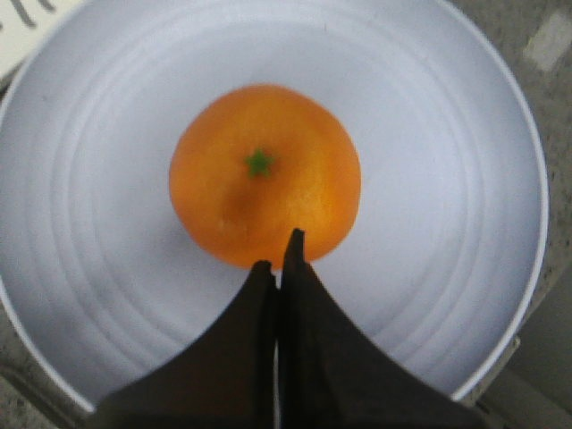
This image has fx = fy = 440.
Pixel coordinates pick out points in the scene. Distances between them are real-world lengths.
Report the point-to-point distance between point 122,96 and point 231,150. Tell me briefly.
Somewhere around 3.5 in.
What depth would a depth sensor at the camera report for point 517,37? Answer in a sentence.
I'd say 9.1 in.
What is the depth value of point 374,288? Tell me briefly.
Maybe 8.0 in.
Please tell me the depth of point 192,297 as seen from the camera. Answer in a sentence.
The depth is 7.6 in.
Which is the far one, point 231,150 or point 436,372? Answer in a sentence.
It's point 436,372.
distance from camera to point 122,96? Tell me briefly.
Around 8.1 in.
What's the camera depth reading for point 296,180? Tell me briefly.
5.6 in, roughly.
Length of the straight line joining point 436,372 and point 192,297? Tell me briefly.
4.3 in
